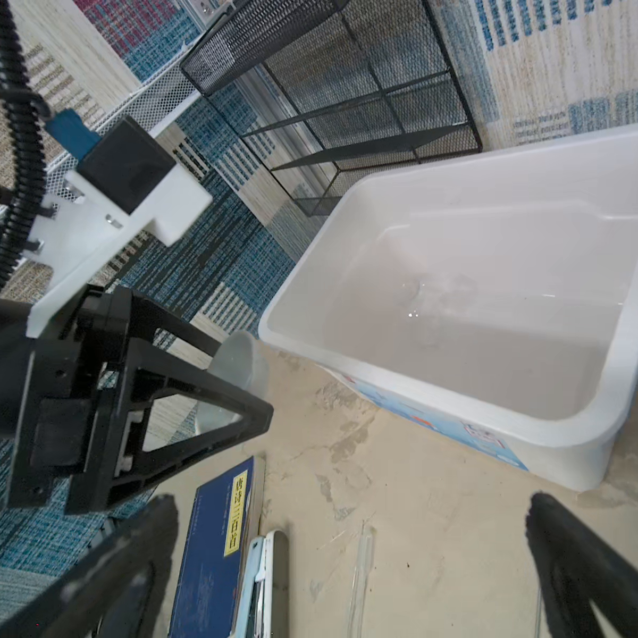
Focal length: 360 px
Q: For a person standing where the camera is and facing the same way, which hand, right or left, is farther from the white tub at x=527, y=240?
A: left
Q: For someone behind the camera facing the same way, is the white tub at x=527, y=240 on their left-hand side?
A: no
